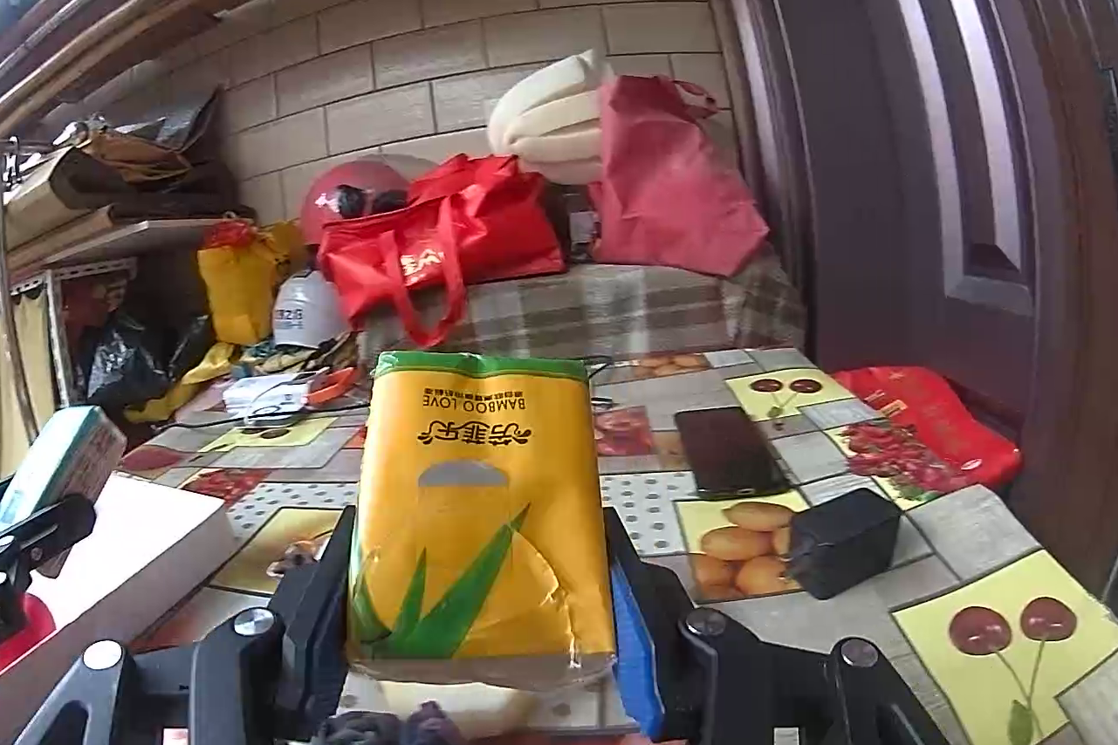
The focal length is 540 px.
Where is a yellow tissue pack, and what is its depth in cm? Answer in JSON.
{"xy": [478, 558], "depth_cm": 9.3}
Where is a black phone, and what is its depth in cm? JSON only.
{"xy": [726, 448], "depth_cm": 42.1}
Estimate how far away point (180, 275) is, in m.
1.300
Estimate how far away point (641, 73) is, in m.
1.003
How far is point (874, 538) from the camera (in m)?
0.225
